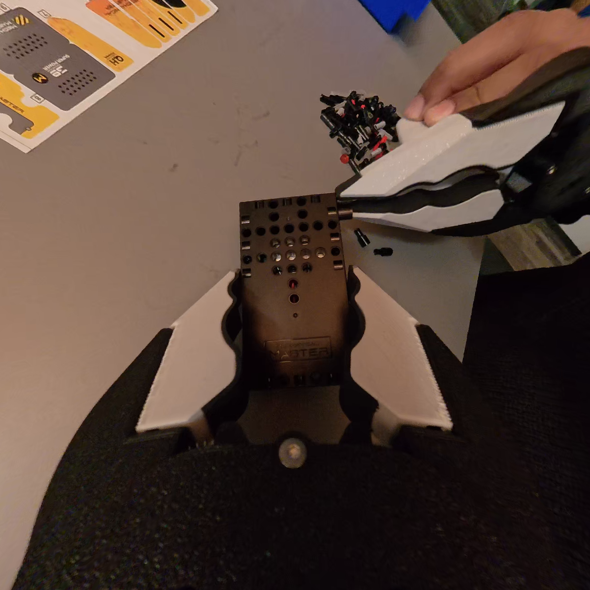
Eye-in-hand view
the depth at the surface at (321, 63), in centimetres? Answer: About 24.4 centimetres
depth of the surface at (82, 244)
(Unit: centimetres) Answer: About 12.3 centimetres
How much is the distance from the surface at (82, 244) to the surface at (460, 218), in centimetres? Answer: About 21.3 centimetres
